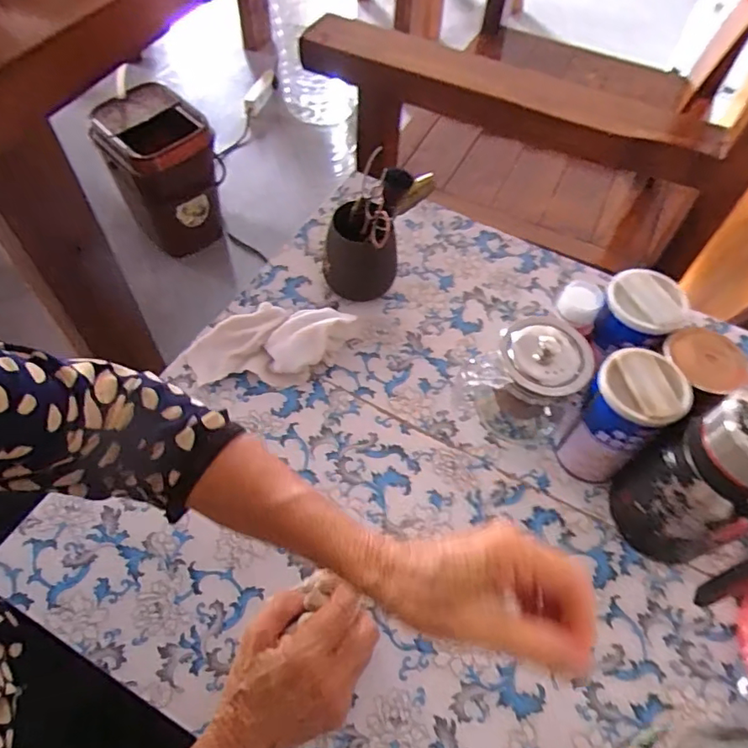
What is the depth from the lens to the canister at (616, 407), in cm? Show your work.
Opposite edges: (557, 460), (674, 363)
True size parallel to the image plane ≈ 12.8 cm
Apparent size = √((674 − 557)² + (460 − 363)²) = 152 px
Focal length ≈ 560 px
Distance = focal length × true size ÷ apparent size = 560 × 12.8 ÷ 152 = 47.2 cm
